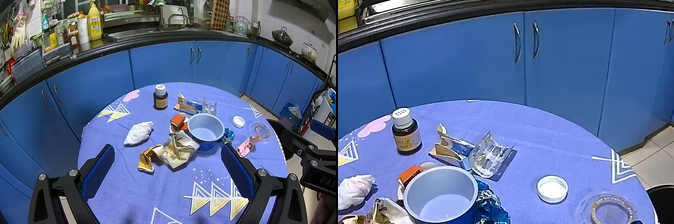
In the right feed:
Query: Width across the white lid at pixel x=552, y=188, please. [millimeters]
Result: The white lid at pixel x=552, y=188: about 42mm.
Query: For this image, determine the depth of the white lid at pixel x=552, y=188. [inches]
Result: Somewhere near 14.0in.
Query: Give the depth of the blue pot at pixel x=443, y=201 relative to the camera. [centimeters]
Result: Its depth is about 33.0cm.
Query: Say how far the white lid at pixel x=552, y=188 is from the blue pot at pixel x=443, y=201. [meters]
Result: roughly 0.144m
